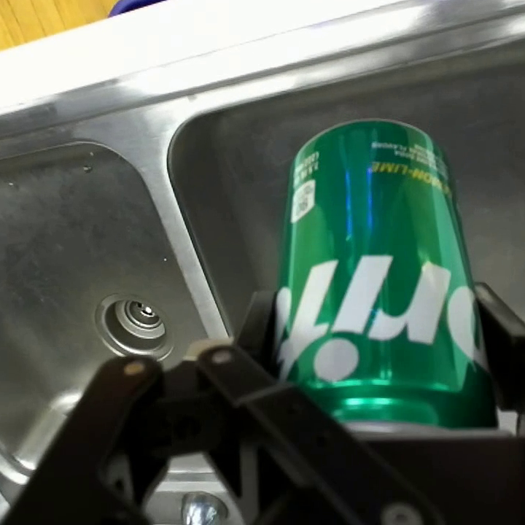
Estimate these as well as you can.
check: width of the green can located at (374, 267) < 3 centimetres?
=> No
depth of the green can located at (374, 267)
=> Approximately 12.1 centimetres
